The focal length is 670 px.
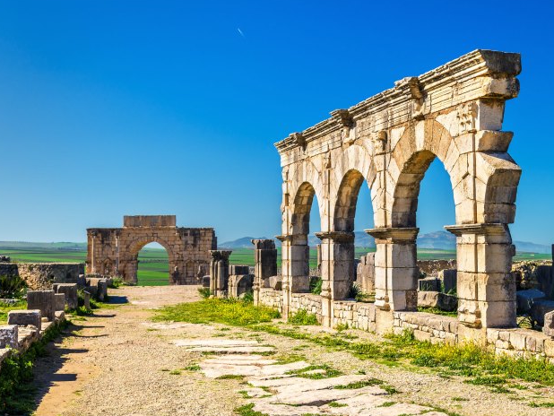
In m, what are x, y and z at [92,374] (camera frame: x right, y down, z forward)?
(-2.55, 2.30, 9.28)

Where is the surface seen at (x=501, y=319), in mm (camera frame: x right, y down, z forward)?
(3238, 1609, 9682)

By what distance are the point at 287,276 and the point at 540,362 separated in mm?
9489

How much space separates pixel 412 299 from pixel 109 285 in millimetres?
20902

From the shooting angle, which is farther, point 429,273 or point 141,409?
point 429,273

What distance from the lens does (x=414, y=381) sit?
320 inches

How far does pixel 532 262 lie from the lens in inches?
802

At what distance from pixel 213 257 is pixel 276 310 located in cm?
855

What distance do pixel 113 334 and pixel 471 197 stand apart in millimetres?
7817

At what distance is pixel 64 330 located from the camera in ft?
46.3

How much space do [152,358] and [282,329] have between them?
4.38 m

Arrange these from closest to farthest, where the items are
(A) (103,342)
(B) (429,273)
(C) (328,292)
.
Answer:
(A) (103,342)
(C) (328,292)
(B) (429,273)

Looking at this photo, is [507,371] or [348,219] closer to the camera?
[507,371]

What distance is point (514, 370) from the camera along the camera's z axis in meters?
8.37

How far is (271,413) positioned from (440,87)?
250 inches

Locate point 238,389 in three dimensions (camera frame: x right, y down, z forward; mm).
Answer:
(-460, 2191, 8098)

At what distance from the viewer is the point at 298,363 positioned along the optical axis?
970 centimetres

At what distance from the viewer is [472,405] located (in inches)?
270

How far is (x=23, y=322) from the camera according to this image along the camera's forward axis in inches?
449

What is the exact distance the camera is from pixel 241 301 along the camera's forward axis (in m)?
21.9

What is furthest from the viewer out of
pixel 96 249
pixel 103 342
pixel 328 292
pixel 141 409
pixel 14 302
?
pixel 96 249

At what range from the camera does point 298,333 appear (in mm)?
13528

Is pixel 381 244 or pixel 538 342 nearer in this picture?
pixel 538 342
